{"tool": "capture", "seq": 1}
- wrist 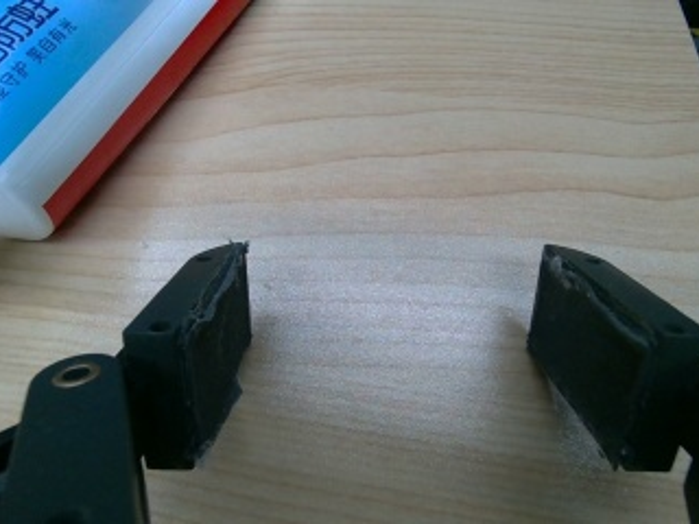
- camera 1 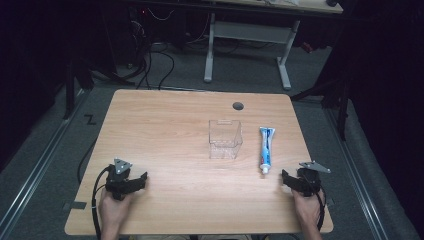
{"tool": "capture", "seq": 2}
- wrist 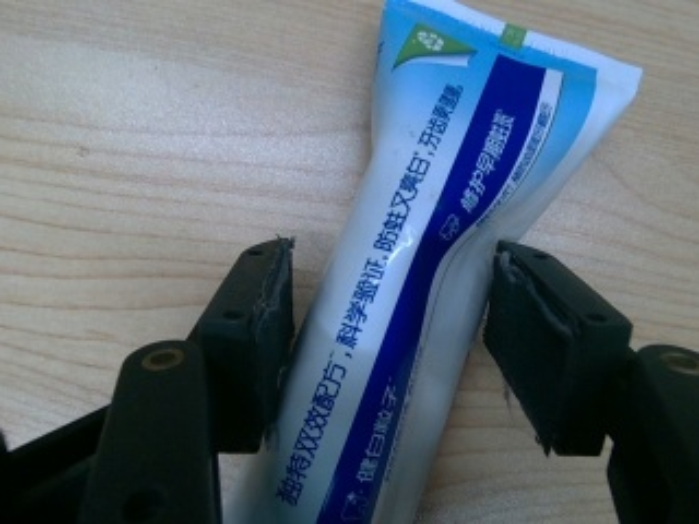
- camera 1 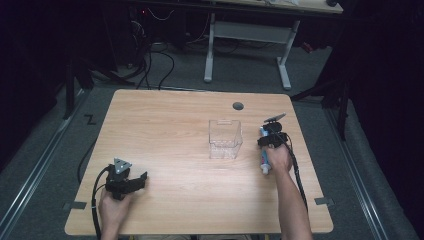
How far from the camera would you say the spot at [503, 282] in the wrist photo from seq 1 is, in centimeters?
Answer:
11.5
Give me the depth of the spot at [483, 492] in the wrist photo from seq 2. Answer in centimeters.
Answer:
10.8
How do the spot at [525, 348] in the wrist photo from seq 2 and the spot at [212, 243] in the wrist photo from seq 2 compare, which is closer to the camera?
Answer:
spot at [525, 348] in the wrist photo from seq 2
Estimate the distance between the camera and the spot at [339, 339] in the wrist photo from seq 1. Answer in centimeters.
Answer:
10.9
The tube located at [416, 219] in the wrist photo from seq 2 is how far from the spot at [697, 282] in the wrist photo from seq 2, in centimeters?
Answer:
8.7
